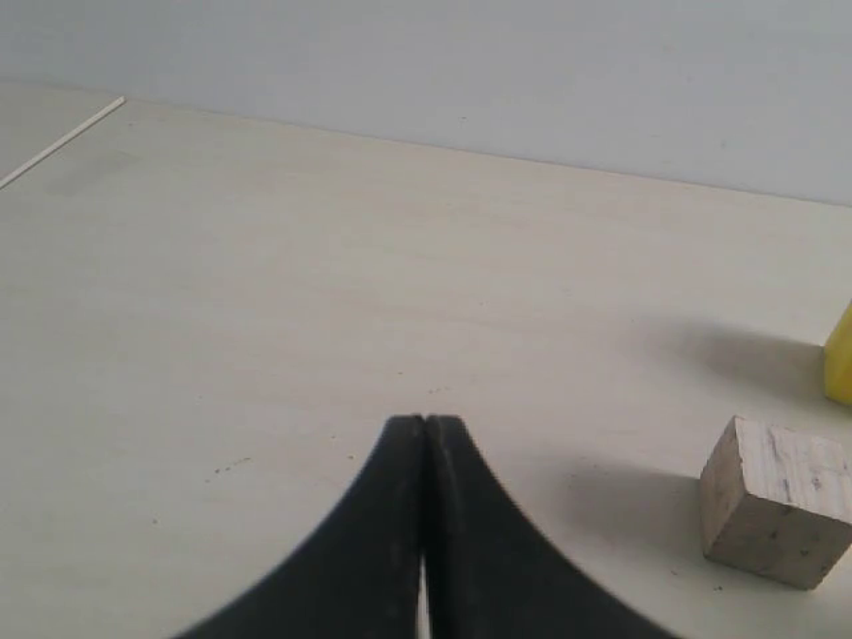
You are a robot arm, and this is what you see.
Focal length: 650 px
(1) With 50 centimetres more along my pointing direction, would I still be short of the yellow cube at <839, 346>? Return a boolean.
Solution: False
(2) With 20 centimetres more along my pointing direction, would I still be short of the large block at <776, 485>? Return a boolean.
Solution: False
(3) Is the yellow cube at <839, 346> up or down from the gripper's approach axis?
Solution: To aim directly at the yellow cube at <839, 346>, the end effector must shift, in its own frame, down.
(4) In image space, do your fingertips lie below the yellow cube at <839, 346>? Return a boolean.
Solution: True.
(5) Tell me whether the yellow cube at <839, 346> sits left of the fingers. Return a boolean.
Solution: False
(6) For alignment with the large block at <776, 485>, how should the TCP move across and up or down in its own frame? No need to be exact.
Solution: To line the gripper up with the large block at <776, 485> in its own frame, it should move 15 centimetres to the right and 11 centimetres down.
